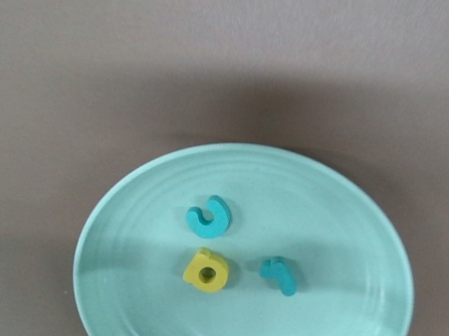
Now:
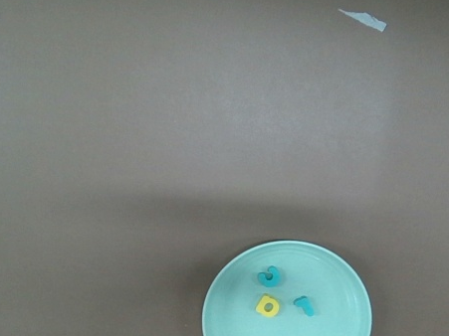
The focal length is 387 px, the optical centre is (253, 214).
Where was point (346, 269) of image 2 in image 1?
[370, 213]
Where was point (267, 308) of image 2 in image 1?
[205, 276]
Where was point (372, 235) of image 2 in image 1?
[435, 138]
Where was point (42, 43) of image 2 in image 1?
out of view
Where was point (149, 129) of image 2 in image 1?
out of view
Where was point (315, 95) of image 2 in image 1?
out of view
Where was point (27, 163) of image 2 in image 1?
out of view
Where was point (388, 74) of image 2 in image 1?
out of view
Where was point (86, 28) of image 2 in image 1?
out of view
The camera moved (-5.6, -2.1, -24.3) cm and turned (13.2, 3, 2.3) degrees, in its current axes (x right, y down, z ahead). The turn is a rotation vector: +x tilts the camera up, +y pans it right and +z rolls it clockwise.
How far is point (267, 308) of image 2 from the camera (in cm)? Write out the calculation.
Same point in image 1: (205, 276)
Lens distortion: small
With the camera's turn undone = (205, 276) rotated by (-13.2, -3, -2.3) degrees = (185, 376)
Disparity in x = 185 − 267 = -82 px
Pixels from centre = 185 − 253 = -68 px
Depth = (focal length × move right − pixels from centre × move ahead) ÷ disparity = (387 × (-5.6) − (-68) × (-24.3)) ÷ (-82) = (-2167.2 − 1652.4) ÷ (-82) = -3819.6 ÷ (-82) = 46.6 cm
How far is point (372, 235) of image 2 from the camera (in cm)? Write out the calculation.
Same point in image 1: (435, 138)
Lens distortion: small
With the camera's turn undone = (435, 138) rotated by (-13.2, -3, -2.3) degrees = (406, 222)
Disparity in x = 406 − 372 = 34 px
Pixels from centre = 406 − 253 = 153 px
Depth = (focal length × move right − pixels from centre × move ahead) ÷ disparity = (387 × (-5.6) − 153 × (-24.3)) ÷ 34 = (-2167.2 − (-3717.9)) ÷ 34 = 1550.7 ÷ 34 = 45.6 cm
